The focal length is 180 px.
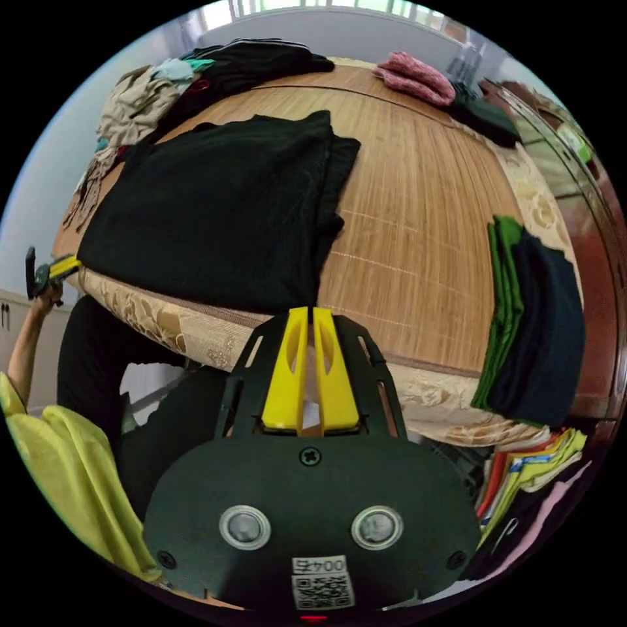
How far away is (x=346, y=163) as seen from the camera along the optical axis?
8.70 inches

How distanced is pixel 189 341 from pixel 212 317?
0.184ft

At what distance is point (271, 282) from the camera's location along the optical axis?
0.630 feet

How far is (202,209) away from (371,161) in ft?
0.961

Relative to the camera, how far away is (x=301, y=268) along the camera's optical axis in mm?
189

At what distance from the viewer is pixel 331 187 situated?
20.2 centimetres

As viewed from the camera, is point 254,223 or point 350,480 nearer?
point 350,480

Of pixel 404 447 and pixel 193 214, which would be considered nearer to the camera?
pixel 404 447

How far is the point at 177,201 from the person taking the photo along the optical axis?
206 millimetres

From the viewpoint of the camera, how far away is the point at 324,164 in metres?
0.196

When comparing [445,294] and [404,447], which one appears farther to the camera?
[445,294]

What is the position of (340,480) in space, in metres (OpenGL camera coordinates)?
(0.007, -0.045, -0.039)

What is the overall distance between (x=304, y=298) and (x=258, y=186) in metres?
0.169

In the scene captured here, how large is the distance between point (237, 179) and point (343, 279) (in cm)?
21.0

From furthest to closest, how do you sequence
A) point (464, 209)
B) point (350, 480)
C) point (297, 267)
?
point (464, 209), point (297, 267), point (350, 480)

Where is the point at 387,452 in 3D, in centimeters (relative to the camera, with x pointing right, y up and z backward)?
(2.2, -4.1, -4.4)

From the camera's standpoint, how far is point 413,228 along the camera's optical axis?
22.5 cm

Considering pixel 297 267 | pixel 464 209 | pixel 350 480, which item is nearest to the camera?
pixel 350 480

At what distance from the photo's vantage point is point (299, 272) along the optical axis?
7.44 inches

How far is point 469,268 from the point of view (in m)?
0.220

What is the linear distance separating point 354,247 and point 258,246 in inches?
4.67

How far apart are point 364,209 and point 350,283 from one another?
0.117 meters

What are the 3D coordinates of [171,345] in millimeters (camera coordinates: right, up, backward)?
(-233, -43, -238)
